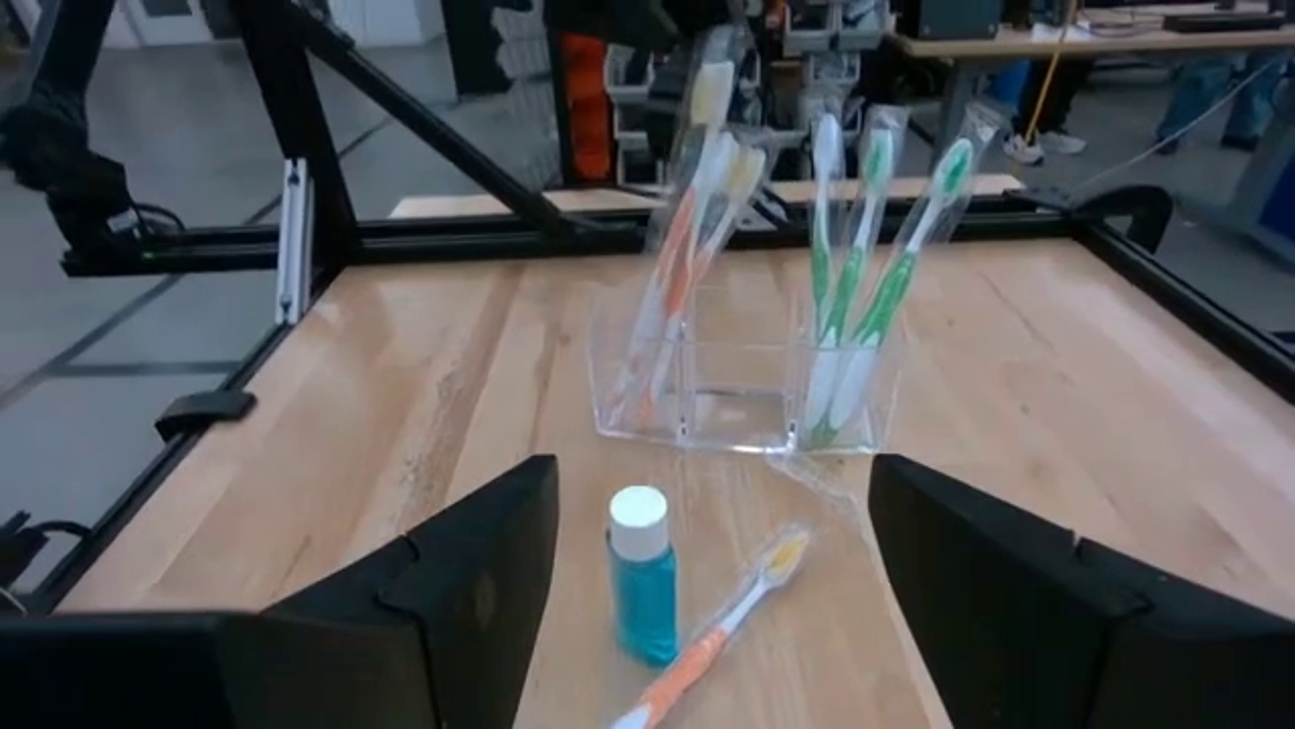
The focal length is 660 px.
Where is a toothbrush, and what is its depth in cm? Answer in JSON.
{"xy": [952, 179], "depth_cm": 34.5}
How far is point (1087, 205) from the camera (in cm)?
61.1
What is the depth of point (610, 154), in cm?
247.2
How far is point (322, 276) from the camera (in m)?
0.617
